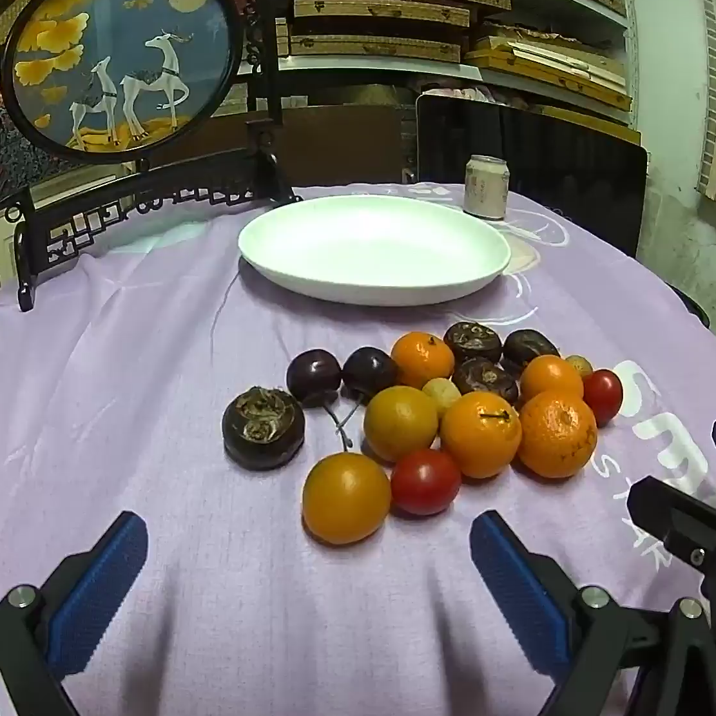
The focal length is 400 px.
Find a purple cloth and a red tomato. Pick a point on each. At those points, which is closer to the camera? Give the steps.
Purple cloth: at (262, 664), depth ≈ 12.3 cm
Red tomato: at (427, 478), depth ≈ 15.6 cm
Depths: 12.3 < 15.6
Closer: purple cloth
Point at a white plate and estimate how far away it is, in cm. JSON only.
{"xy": [345, 248], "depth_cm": 38.7}
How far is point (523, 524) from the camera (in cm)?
15.8
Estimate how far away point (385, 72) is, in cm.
92.3
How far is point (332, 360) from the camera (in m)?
0.216
